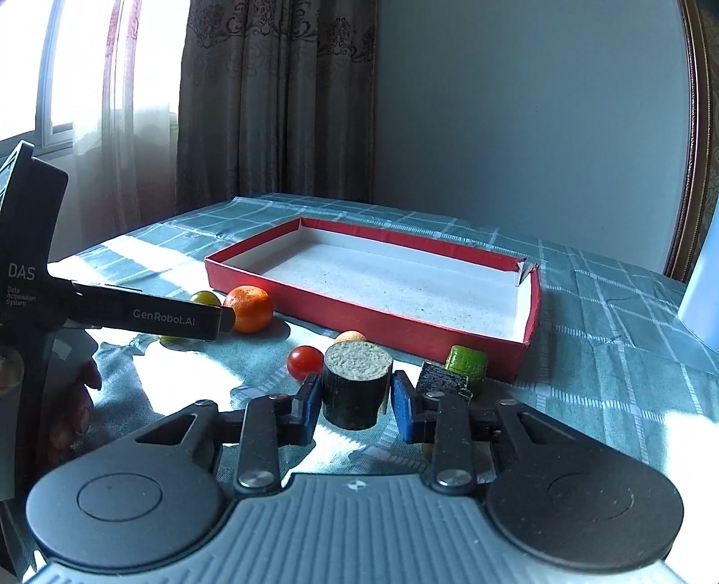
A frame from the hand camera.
Query: Please compare the point at (x=196, y=58) and the point at (x=387, y=536) and say which is nearer to the camera.
Result: The point at (x=387, y=536), it seems.
Query: Please compare the point at (x=497, y=326) and the point at (x=410, y=337) and say which is nearer to the camera.
Result: The point at (x=410, y=337), it seems.
Query: Please compare the point at (x=295, y=158) and the point at (x=102, y=376) and say which is nearer to the camera.
Result: The point at (x=102, y=376), it seems.
